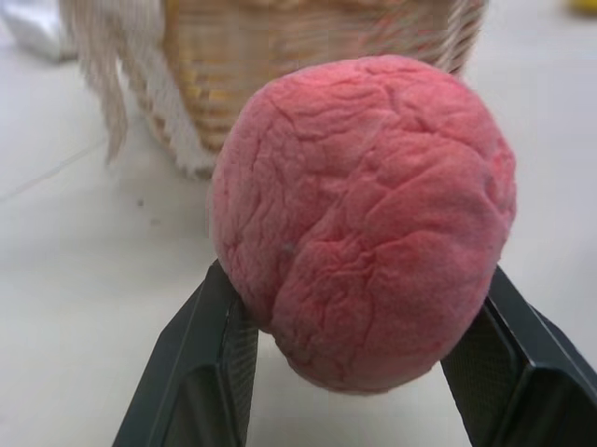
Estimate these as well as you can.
What is the distance between the camera and the spot at 267,254?
62mm, roughly.
What's the distance from my viewpoint to the spot at 229,309?
Its depth is about 65mm.
Of the spot at 230,306 and the spot at 268,70, which lies nearer to the camera?
The spot at 230,306 is nearer the lens.
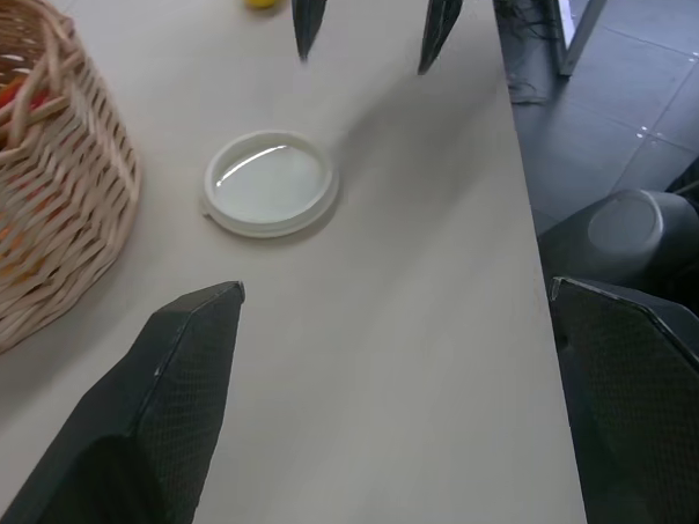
What is the distance between the camera and the spot at 460,342?
215mm, roughly.
What's the distance from my viewpoint to the spot at 74,146?
Its depth is about 206mm.
Of the spot at 169,405 and the spot at 49,338, which lies nearer to the camera?
The spot at 169,405 is nearer the lens.
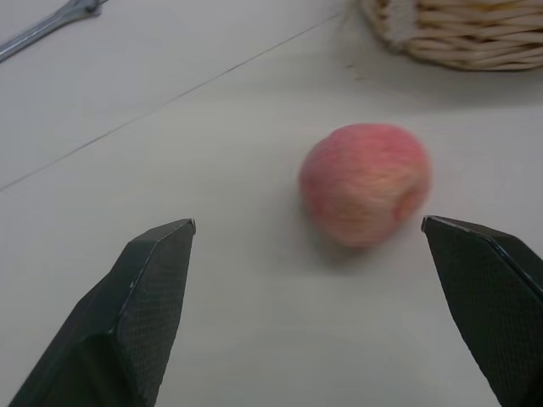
What is the distance between the camera and the spot at 474,70?
228mm, roughly.
What's the distance from my viewpoint to the spot at 343,158?
Its depth is about 145mm.
Of the spot at 288,34 and the spot at 388,167, which lies nearer to the camera?
The spot at 388,167 is nearer the lens.
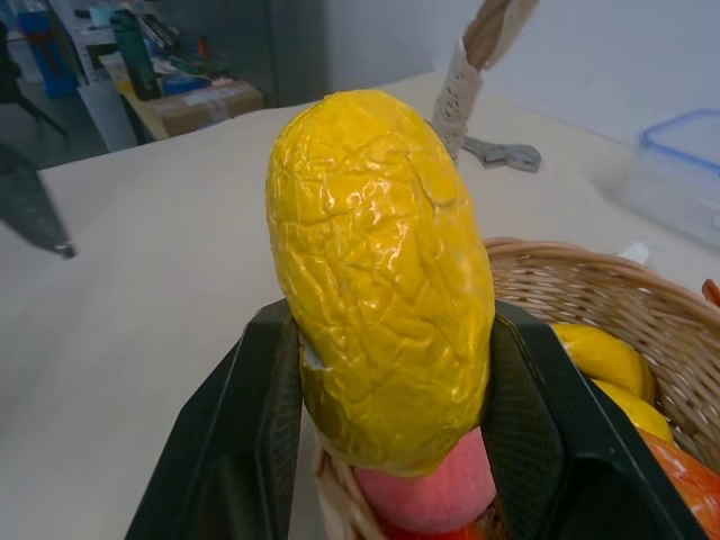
What is the distance between the camera and the spot at 674,151?
388mm, roughly.
What's the distance from my viewpoint to the spot at 408,271?
Its depth is about 74mm.
Of the spot at 191,116 and the spot at 325,173, which lies nearer to the camera?
The spot at 325,173 is nearer the lens.
